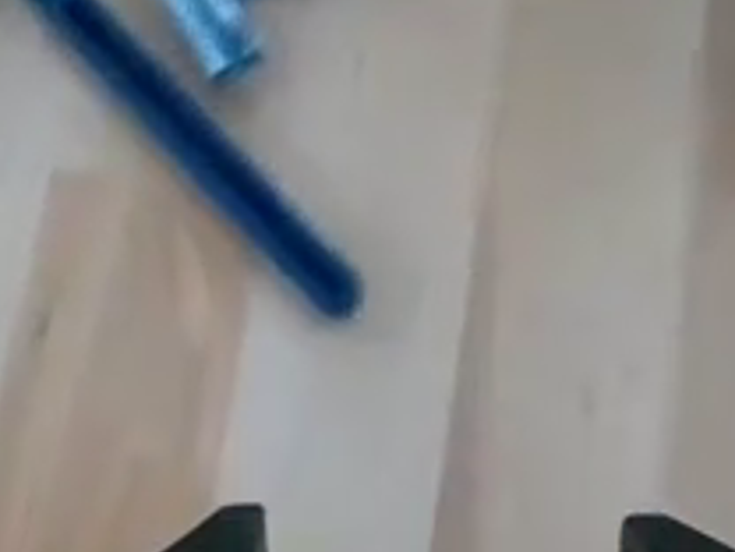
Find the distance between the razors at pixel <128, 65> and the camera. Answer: 22.8 centimetres.
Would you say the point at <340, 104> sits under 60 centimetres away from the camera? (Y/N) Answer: Y.
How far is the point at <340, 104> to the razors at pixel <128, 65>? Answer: 4.4 centimetres.
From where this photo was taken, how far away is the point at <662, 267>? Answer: 24.8 centimetres.
